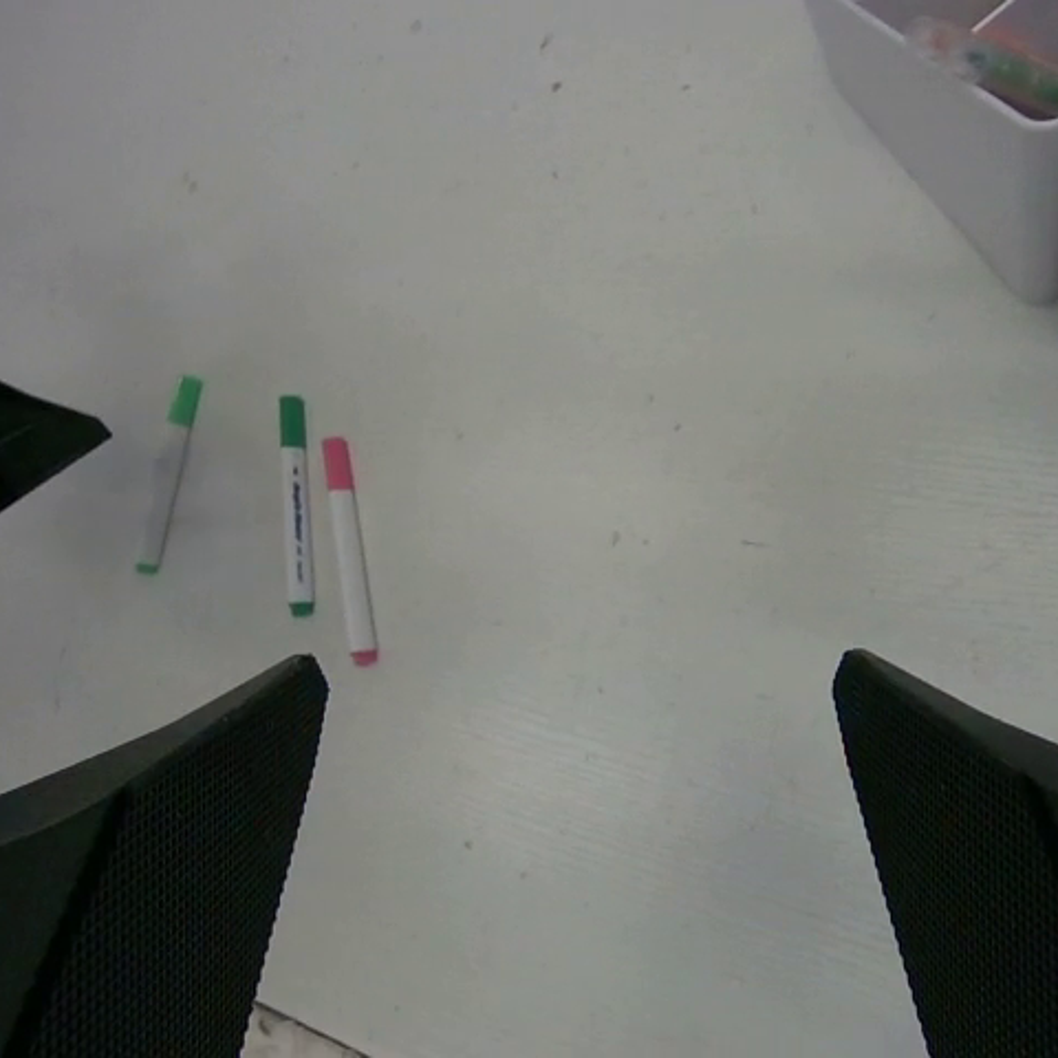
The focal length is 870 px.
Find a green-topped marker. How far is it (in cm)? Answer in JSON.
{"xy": [186, 397], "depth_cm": 52.4}
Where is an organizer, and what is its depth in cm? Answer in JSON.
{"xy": [995, 166], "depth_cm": 25.0}
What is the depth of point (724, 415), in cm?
37.7
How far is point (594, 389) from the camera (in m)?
0.406
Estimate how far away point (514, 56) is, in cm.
44.8
